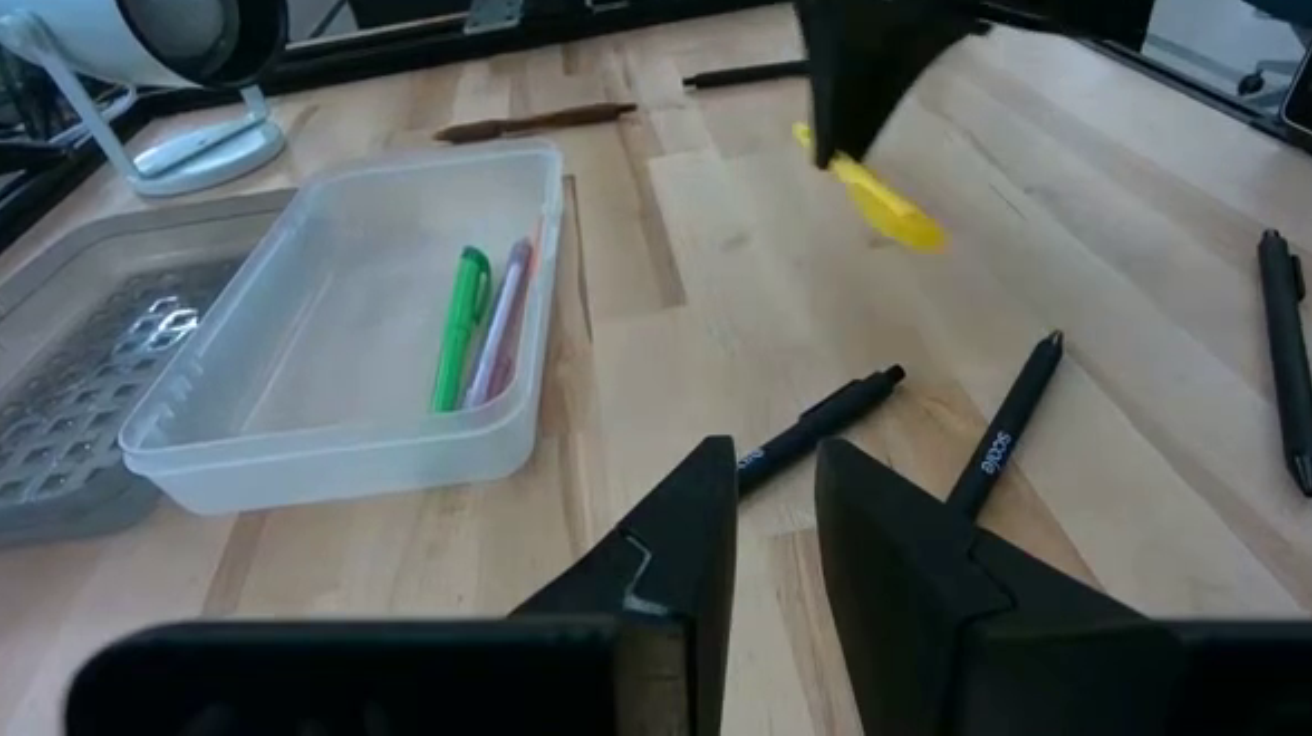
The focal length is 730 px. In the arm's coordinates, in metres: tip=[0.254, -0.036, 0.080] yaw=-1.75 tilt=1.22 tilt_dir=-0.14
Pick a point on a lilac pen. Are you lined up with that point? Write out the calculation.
Lilac pen: pixel (492, 333)
Spot straight below the gripper: below the picture
Offset right in the picture ≈ -0.120 m
Offset up in the picture ≈ 0.180 m
Picture right, in the arm's axes = (cos(yaw), sin(yaw)) = (cos(-1.75), sin(-1.75)) = (-0.178, -0.984)
Picture up, in the arm's axes = (-sin(yaw), cos(yaw)) = (0.984, -0.178)
Move = offset right × picture right + offset up × picture up = -0.120 × (-0.178, -0.984) + 0.180 × (0.984, -0.178) = (0.198, 0.086) m
New position = tip + move = (0.254, -0.036) + (0.198, 0.086) = (0.452, 0.050) m
Length of the move = √(0.198² + 0.086²) = 0.216 m
Lined up (within 0.02 m)? 0.216 ≥ 0.02, so no
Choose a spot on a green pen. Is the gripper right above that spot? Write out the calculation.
Green pen: pixel (471, 275)
Spot straight below the gripper: below the picture
Offset right in the picture ≈ -0.135 m
Offset up in the picture ≈ 0.213 m
Picture right, in the arm's axes = (cos(yaw), sin(yaw)) = (cos(-1.75), sin(-1.75)) = (-0.178, -0.984)
Picture up, in the arm's axes = (-sin(yaw), cos(yaw)) = (0.984, -0.178)
Move = offset right × picture right + offset up × picture up = -0.135 × (-0.178, -0.984) + 0.213 × (0.984, -0.178) = (0.234, 0.095) m
New position = tip + move = (0.254, -0.036) + (0.234, 0.095) = (0.488, 0.059) m
Length of the move = √(0.234² + 0.095²) = 0.253 m
Lined up (within 0.02 m)? 0.253 ≥ 0.02, so no
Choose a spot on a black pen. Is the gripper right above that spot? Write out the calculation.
Black pen: pixel (1279, 268)
Spot straight below the gripper: below the picture
Offset right in the picture ≈ 0.210 m
Offset up in the picture ≈ 0.169 m
Picture right, in the arm's axes = (cos(yaw), sin(yaw)) = (cos(-1.75), sin(-1.75)) = (-0.178, -0.984)
Picture up, in the arm's axes = (-sin(yaw), cos(yaw)) = (0.984, -0.178)
Move = offset right × picture right + offset up × picture up = 0.210 × (-0.178, -0.984) + 0.169 × (0.984, -0.178) = (0.129, -0.237) m
New position = tip + move = (0.254, -0.036) + (0.129, -0.237) = (0.383, -0.273) m
Length of the move = √(0.129² + (-0.237)²) = 0.270 m
Lined up (within 0.02 m)? 0.270 ≥ 0.02, so no
